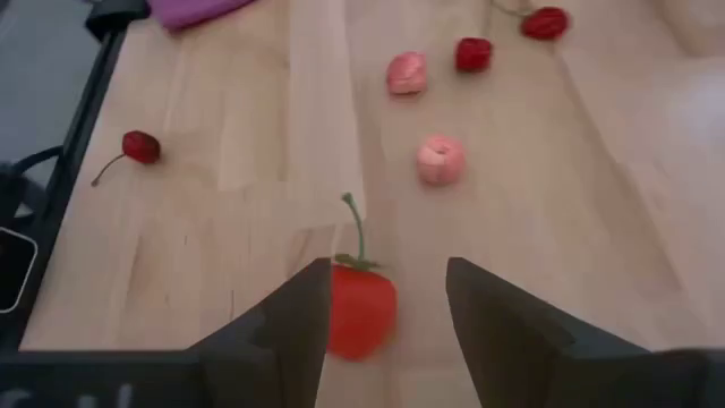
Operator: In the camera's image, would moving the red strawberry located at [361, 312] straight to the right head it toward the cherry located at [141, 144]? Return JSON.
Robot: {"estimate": "no"}
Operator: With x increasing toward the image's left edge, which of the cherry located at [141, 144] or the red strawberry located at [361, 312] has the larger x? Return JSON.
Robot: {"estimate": "the cherry"}
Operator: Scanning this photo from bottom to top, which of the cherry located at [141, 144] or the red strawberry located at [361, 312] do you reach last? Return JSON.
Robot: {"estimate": "the cherry"}
